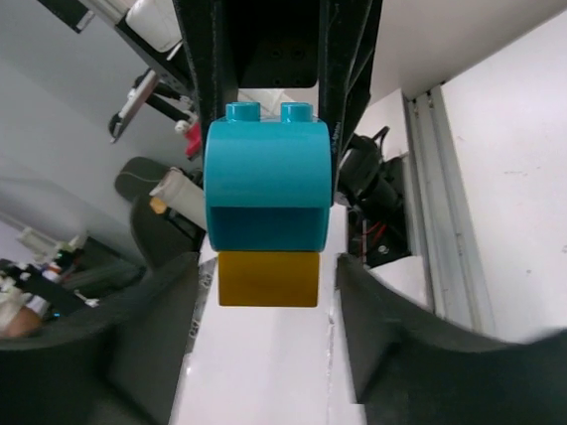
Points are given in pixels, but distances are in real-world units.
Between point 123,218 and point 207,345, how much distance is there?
7.520ft

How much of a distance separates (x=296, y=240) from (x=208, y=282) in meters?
0.826

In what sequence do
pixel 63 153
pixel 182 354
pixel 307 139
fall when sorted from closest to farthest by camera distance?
pixel 307 139 < pixel 182 354 < pixel 63 153

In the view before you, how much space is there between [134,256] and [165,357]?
3.094 m

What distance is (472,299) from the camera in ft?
1.438

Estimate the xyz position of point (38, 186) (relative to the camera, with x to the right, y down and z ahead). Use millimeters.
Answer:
(-1623, -174, 2548)

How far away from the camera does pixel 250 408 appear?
0.583 meters

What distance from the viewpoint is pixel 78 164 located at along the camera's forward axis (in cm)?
251.9

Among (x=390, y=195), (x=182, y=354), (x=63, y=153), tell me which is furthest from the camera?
(x=63, y=153)

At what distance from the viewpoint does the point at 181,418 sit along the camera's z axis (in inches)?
27.10

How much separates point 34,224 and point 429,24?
2879 millimetres

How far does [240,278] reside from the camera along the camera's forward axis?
0.121 m

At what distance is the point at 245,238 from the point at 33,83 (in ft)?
8.499

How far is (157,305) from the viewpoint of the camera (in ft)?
0.324

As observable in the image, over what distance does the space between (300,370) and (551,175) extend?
16.03 inches

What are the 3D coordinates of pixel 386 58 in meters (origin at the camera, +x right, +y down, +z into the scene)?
(0.194, -0.290, 0.729)

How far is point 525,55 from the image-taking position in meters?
0.584

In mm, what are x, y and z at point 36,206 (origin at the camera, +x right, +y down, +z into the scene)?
(-1684, -44, 2624)

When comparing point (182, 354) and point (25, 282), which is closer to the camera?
point (182, 354)

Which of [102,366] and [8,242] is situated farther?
[8,242]

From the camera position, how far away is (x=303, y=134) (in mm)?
102

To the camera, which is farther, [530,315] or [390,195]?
[390,195]

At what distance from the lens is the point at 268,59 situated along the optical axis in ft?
0.593
